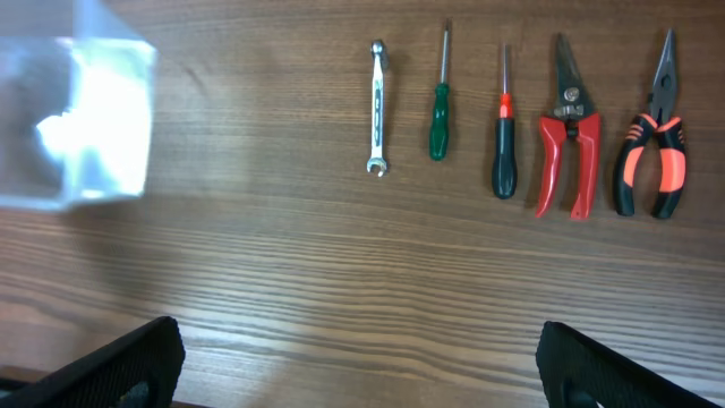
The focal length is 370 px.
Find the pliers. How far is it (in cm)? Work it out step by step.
Location: (572, 122)
Edges: (539, 125), (599, 128)
Size in the image = √((599 − 539)² + (128 − 125)²) = 60 px
Actual size ≈ 5.2 cm
Depth = focal length × actual size / size in the image = 370 × 5.2 / 60 = 32.1 cm
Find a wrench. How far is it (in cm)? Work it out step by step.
Location: (376, 160)
Edges: (377, 166), (378, 40)
Size in the image = √((378 − 377)² + (166 − 40)²) = 126 px
Actual size ≈ 12.0 cm
Depth = focal length × actual size / size in the image = 370 × 12.0 / 126 = 35.2 cm
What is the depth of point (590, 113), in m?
0.333
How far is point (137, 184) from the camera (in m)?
0.439
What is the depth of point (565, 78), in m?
0.342
